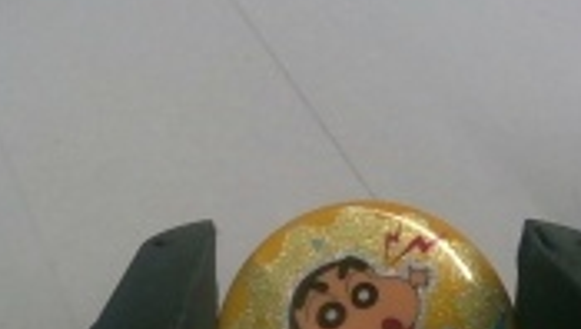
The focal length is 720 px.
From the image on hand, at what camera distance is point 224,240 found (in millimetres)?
204

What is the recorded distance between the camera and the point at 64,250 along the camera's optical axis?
0.203m

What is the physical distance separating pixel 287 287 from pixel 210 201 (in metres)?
0.128

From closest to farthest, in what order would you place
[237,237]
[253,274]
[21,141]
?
1. [253,274]
2. [237,237]
3. [21,141]

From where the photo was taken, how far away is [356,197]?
21.3cm

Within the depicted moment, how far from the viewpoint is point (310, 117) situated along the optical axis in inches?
9.12

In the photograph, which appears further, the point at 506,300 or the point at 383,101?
the point at 383,101

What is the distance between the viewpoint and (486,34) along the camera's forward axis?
25.4 cm

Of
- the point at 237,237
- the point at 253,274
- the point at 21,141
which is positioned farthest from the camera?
the point at 21,141

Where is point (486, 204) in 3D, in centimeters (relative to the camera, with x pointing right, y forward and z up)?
(5.7, 21.1, -1.2)

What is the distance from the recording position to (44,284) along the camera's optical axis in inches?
7.72

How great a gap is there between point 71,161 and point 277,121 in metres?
0.064

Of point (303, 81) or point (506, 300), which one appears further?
point (303, 81)

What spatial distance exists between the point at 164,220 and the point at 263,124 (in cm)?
4.6

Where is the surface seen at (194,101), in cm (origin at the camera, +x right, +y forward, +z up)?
(-3.1, 23.7, 2.0)

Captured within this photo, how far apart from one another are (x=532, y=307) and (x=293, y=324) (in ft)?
0.094

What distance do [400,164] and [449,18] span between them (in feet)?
0.224

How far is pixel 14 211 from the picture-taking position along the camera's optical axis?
0.211 metres

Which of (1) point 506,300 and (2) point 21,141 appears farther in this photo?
(2) point 21,141

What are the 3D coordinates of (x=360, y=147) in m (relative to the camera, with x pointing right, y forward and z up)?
(0.022, 0.224, 0.005)

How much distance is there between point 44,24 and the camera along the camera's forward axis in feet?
0.847

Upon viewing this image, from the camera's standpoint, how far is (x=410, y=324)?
0.276ft

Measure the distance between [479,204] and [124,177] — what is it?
4.16 inches
